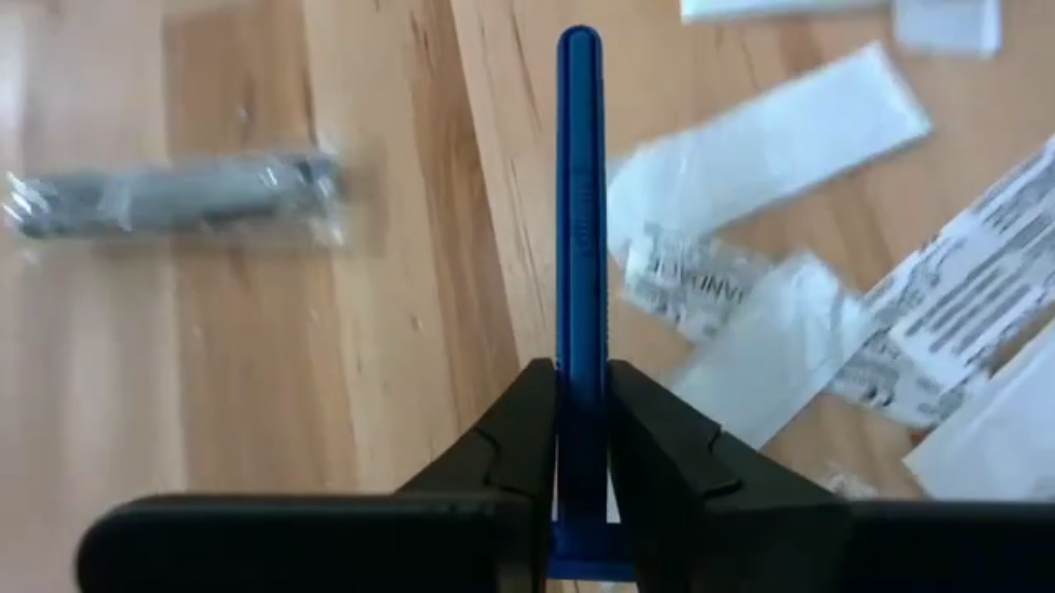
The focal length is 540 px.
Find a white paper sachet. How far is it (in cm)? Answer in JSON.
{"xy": [752, 378], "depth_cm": 12.7}
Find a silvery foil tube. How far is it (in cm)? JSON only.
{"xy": [266, 196], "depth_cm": 13.9}
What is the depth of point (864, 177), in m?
0.139
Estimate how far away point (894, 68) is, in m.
0.145
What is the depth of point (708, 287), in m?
0.133
